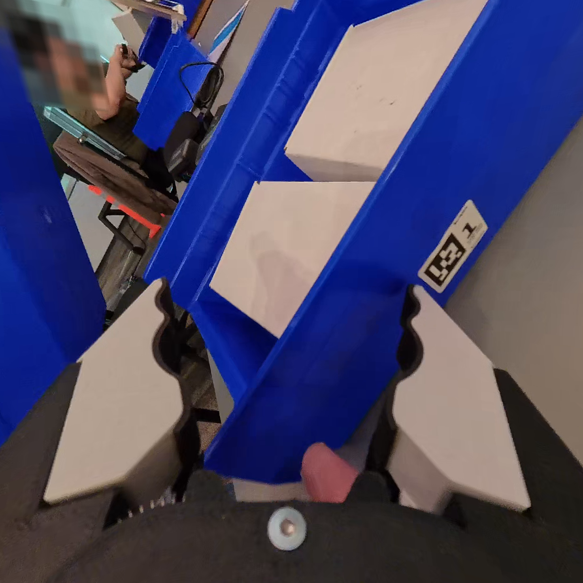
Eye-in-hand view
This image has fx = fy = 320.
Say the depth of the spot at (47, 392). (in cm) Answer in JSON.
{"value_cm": 7.5}
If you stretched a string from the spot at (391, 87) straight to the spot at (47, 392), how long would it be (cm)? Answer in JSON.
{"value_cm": 22.3}
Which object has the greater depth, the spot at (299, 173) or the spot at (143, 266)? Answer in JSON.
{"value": "spot at (143, 266)"}
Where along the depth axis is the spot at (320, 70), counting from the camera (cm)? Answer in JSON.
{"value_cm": 28.1}
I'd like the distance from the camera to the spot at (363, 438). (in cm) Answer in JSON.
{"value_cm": 19.0}
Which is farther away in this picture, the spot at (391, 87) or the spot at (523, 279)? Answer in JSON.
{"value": "spot at (391, 87)"}
